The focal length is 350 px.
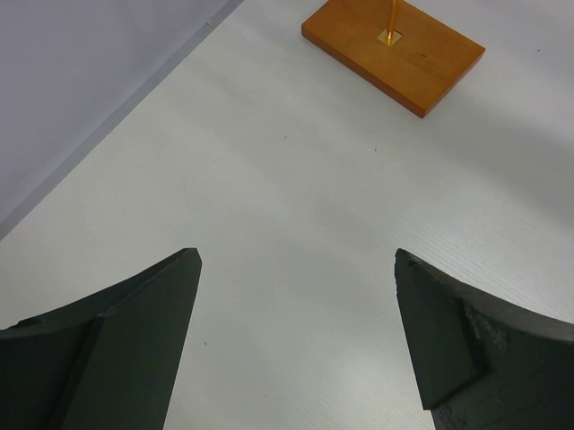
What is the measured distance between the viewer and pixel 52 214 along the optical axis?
45.4 centimetres

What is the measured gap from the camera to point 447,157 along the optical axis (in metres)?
0.418

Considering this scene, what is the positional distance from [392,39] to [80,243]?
0.478 m

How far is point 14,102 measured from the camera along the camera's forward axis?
402 millimetres

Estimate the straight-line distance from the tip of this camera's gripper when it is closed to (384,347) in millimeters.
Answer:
261

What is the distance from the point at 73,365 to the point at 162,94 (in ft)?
1.611

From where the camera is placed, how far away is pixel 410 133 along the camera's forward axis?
433mm

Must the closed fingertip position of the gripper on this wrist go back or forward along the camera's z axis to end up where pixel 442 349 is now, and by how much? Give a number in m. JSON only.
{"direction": "back", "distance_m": 0.052}

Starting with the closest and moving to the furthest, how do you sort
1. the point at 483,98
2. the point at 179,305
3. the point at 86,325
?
1. the point at 86,325
2. the point at 179,305
3. the point at 483,98

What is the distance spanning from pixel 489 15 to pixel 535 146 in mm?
203

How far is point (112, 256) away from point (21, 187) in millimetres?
175

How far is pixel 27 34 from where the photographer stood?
0.373 meters

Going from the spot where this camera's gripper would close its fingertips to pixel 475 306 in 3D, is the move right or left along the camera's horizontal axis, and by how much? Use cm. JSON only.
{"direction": "right", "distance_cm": 4.4}

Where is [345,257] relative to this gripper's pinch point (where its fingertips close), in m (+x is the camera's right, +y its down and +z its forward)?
(0.060, 0.028, 0.246)

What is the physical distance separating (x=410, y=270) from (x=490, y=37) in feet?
1.575

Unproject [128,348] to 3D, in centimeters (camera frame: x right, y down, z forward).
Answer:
(-4.2, 3.4, 8.9)

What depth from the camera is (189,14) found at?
0.517 meters

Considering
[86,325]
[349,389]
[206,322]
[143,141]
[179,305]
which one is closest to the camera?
[86,325]

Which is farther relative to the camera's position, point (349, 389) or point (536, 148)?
point (536, 148)

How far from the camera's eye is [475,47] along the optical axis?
1.437 ft

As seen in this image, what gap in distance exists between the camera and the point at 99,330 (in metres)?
0.076

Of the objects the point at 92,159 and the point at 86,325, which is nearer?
the point at 86,325

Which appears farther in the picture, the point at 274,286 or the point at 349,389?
the point at 274,286

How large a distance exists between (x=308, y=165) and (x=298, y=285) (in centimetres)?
14.7

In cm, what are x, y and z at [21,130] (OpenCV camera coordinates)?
(-33.2, -10.5, 42.5)

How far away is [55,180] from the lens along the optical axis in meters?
0.475

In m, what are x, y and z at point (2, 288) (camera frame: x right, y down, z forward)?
(-0.359, 0.090, 0.430)
